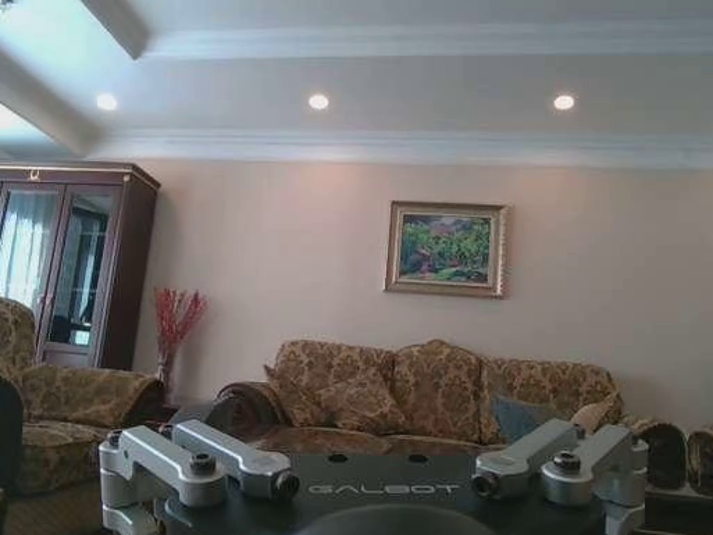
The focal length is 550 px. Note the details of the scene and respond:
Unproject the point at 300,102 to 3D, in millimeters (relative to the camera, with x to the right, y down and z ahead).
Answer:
(-373, -1102, 3643)

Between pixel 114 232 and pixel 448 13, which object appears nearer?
pixel 448 13

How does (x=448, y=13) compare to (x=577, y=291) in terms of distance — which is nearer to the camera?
(x=448, y=13)

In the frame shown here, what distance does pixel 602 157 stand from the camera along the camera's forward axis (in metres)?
3.752

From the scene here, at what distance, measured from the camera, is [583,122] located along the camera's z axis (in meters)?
3.622

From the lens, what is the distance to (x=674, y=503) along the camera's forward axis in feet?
4.603

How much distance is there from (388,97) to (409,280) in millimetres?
1201

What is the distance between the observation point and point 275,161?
405.9 centimetres

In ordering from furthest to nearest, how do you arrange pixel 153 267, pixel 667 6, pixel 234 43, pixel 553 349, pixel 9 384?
pixel 153 267, pixel 553 349, pixel 234 43, pixel 667 6, pixel 9 384

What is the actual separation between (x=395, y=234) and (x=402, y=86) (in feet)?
3.226

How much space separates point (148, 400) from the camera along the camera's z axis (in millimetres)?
2395

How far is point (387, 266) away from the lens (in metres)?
3.769

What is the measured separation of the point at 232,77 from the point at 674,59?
2480 mm

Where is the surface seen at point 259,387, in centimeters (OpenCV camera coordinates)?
(-51.6, 63.3, 284.6)

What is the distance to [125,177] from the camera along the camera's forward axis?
3.693m

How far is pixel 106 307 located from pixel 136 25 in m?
1.766

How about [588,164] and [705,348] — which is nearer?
[705,348]

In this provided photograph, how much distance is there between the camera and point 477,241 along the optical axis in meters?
3.724

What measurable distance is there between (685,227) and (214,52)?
314.6cm

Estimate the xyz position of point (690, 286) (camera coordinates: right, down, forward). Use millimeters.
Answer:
(2113, 125, 3491)

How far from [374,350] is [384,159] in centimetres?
142.1

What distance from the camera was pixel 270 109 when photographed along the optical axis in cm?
376.2

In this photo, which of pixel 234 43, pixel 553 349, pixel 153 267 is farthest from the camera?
pixel 153 267
